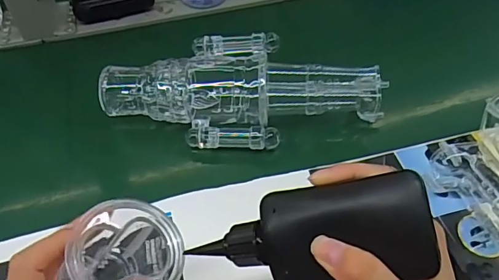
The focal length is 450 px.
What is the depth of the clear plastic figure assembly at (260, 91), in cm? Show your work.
Edges: (98, 87), (388, 87)
Real size ≈ 31.3 cm
Size in the image = 388 - 98 = 290 px
Depth = focal length · real size / size in the image = 450 · 31.3 / 290 = 48.6 cm
